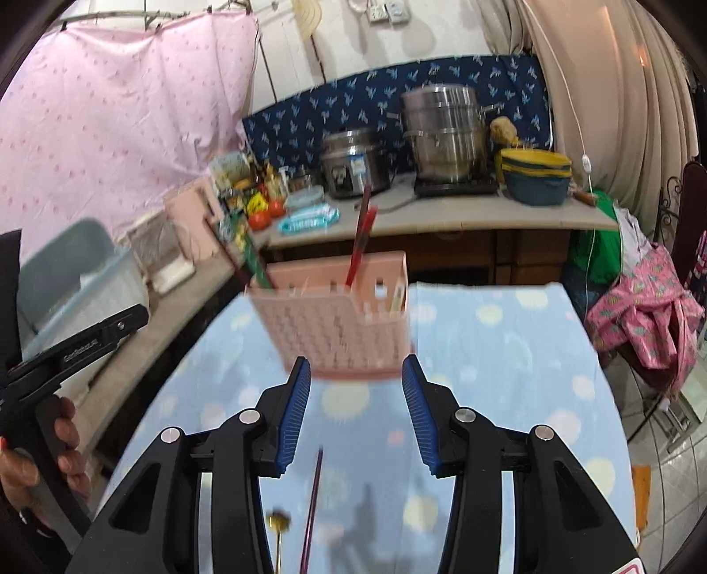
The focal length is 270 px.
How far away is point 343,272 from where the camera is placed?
0.329 m

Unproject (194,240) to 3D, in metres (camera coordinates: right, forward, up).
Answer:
(-0.503, 0.739, 0.175)

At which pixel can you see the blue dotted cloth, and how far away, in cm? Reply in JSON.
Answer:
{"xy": [508, 353], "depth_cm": 32.2}

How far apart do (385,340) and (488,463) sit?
25.0cm

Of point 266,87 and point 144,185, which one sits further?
point 266,87

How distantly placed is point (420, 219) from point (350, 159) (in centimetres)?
38.9

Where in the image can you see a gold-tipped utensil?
(279, 530)

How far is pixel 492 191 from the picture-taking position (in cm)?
74.9

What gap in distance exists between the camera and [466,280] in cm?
91.7

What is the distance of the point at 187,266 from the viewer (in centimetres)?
69.8

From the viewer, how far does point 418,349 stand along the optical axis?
0.370 metres

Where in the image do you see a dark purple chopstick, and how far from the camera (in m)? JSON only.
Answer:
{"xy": [313, 508], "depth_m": 0.213}

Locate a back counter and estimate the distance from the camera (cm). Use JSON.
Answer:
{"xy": [442, 217], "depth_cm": 68.4}

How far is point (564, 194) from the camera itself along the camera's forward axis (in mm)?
590

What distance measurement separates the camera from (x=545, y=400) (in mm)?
249

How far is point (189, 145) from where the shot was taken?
883mm

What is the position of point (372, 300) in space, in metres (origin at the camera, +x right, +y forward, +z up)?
(0.021, 0.344, -0.005)

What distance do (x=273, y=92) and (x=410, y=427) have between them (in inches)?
60.65

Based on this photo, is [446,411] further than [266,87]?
No

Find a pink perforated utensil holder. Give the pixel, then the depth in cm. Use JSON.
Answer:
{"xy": [340, 327], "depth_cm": 30.1}

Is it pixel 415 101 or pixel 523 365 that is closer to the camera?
pixel 523 365

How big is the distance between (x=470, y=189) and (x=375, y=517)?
862mm
